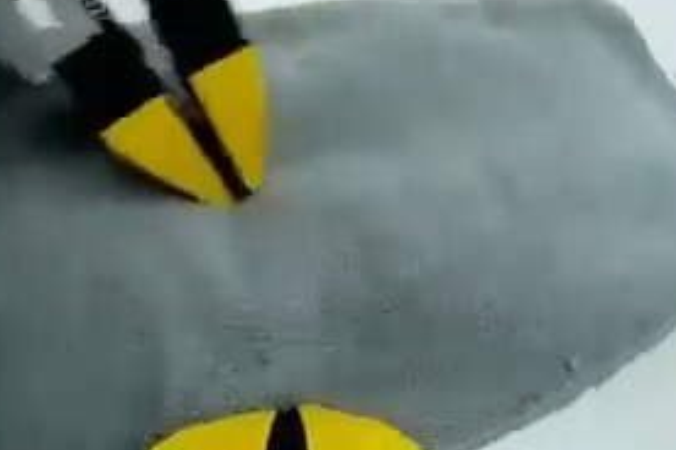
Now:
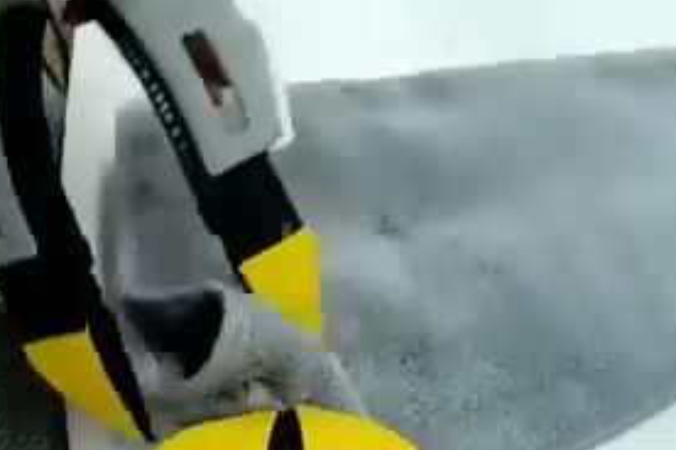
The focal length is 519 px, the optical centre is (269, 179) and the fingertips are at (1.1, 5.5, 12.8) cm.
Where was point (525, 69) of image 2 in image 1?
[428, 6]
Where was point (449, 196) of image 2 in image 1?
[356, 131]
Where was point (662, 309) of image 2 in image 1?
[595, 266]
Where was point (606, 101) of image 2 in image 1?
[518, 46]
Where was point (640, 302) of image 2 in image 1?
[572, 257]
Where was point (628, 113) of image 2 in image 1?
[542, 60]
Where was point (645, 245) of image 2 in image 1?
[572, 196]
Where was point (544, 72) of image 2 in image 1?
[449, 10]
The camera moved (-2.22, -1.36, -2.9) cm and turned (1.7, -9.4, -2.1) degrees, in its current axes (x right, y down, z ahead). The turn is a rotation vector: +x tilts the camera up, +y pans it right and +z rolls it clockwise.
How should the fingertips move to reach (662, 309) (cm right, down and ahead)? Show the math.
Match in image 1: (595, 266)
Lens distortion: too large to triangulate
Estimated depth ≈ 16.8 cm
Right of the camera ≈ 16.6 cm
Down from the camera ≈ 5.5 cm
Offset = (right, down, depth) - fingertips = (16.6, 5.5, 16.8) - (1.1, 5.5, 12.8) = (15.5, 0.0, 4.0) cm
Would closing now pinch that exact spot? no
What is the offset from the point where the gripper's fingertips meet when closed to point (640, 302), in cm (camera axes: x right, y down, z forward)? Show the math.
Match in image 1: (572, 257)
Lens distortion: too large to triangulate
Estimated depth ≈ 17.2 cm
Right of the camera ≈ 15.5 cm
Down from the camera ≈ 5.2 cm
Offset = (right, down, depth) - fingertips = (15.5, 5.2, 17.2) - (1.1, 5.5, 12.8) = (14.4, -0.3, 4.4) cm
Would closing now pinch that exact spot? no
